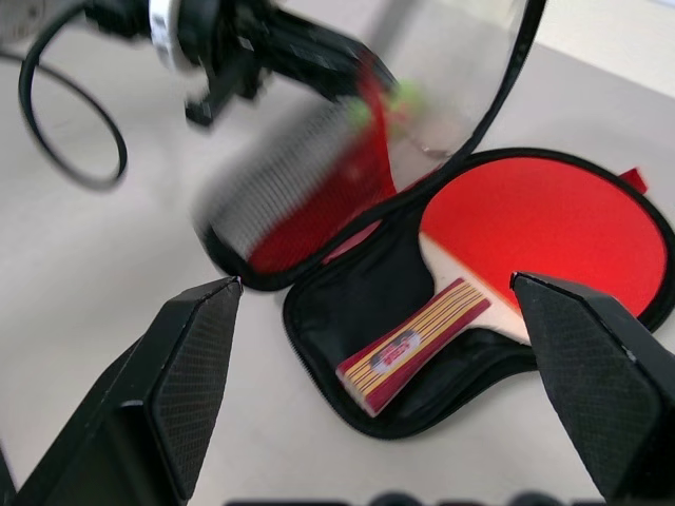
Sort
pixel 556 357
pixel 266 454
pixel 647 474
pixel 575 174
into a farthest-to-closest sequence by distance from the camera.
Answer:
1. pixel 575 174
2. pixel 266 454
3. pixel 556 357
4. pixel 647 474

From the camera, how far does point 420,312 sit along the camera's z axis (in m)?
0.267

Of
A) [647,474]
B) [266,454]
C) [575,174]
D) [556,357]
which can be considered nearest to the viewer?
[647,474]

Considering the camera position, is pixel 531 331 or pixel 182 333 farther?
pixel 531 331

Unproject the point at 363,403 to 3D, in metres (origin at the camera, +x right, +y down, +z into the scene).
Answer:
(0.018, 0.086, 0.236)

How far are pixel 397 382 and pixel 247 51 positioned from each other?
199 millimetres

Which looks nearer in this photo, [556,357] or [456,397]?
[556,357]

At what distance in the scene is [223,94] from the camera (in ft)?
0.687

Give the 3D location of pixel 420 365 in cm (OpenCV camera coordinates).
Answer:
(5.2, 6.7, 24.7)

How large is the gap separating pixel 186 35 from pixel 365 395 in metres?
0.212

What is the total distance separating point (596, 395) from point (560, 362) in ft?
0.040

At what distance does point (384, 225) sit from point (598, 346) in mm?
232

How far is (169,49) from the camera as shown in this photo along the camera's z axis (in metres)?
0.207

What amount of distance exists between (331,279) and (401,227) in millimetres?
67

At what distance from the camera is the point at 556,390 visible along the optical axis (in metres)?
0.086

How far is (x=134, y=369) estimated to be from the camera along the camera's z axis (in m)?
0.064

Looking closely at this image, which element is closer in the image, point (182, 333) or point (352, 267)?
point (182, 333)

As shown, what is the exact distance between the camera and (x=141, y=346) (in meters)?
0.069

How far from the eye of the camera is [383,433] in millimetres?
231

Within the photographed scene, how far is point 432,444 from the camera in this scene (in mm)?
230

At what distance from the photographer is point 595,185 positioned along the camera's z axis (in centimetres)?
33.4

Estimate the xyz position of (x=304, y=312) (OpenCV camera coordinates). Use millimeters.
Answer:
(-18, 39, 270)
